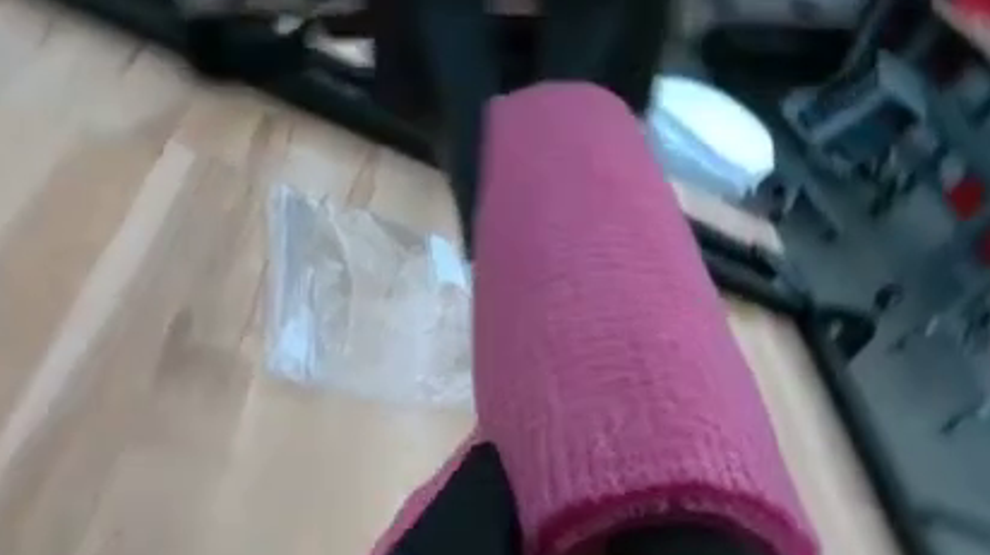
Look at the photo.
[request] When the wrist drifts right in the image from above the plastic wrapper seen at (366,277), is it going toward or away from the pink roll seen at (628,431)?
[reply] toward
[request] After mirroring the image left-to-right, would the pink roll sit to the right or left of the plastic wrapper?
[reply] left
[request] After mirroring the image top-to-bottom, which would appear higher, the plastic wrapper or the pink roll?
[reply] the pink roll
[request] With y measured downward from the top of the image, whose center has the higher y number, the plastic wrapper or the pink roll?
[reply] the pink roll
